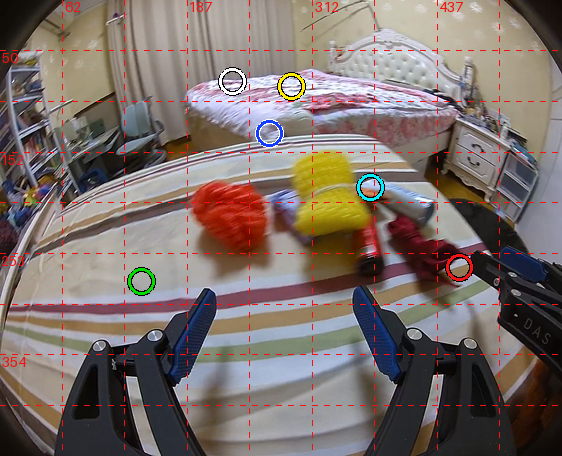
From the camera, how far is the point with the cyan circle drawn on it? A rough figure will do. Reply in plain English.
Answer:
The z-distance from the camera to the point with the cyan circle drawn on it is 0.22 metres.
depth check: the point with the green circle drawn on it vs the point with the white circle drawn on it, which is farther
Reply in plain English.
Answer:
For the point with the green circle drawn on it versus the point with the white circle drawn on it, the deeper object is the point with the white circle drawn on it.
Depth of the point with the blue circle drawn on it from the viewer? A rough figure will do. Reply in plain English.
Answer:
The point with the blue circle drawn on it has a depth from the camera of 0.58 metres.
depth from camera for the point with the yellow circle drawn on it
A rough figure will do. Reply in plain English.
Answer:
In this image, the depth of the point with the yellow circle drawn on it is roughly 1.10 metres.
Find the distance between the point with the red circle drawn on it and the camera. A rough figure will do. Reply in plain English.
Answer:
In this image, the depth of the point with the red circle drawn on it is roughly 0.15 metres.
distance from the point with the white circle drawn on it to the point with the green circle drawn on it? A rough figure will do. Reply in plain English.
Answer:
The segment joining the point with the white circle drawn on it and the point with the green circle drawn on it has a length of 2.09 metres.
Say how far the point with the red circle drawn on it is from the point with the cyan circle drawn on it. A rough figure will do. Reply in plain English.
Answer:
The point with the red circle drawn on it and the point with the cyan circle drawn on it are 0.13 metres apart.
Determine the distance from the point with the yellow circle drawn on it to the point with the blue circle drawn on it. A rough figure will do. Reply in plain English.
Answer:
From the point with the yellow circle drawn on it to the point with the blue circle drawn on it it is 0.83 metres.
